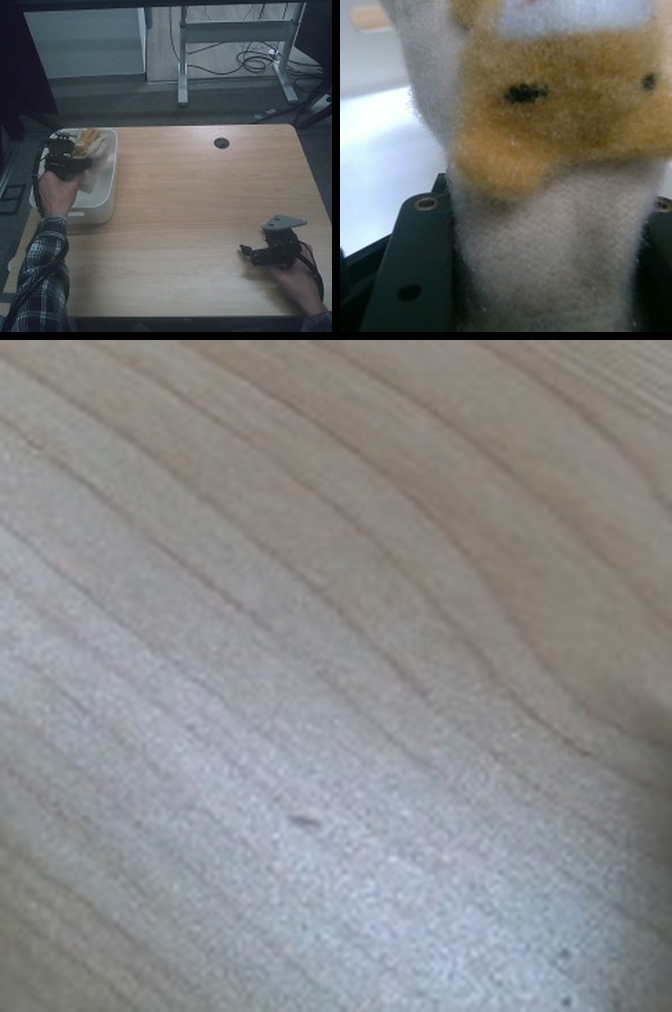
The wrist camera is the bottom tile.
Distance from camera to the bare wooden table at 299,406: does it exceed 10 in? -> no
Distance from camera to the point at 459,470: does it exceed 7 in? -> no
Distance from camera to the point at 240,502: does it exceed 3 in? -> yes
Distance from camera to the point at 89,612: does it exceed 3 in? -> yes
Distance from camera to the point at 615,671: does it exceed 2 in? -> yes
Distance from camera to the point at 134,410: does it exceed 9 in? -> no
